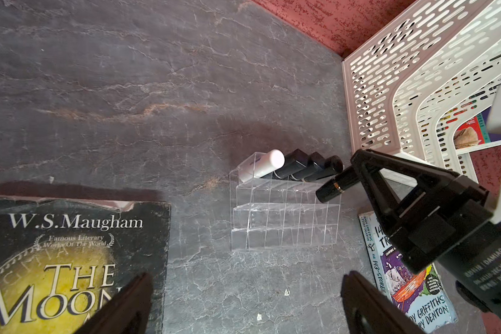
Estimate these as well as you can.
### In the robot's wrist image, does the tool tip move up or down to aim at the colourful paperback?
Down.

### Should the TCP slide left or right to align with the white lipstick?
Right.

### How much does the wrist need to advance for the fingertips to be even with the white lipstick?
About 12.4 cm.

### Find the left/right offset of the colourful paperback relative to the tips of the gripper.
Right 28.7 cm.

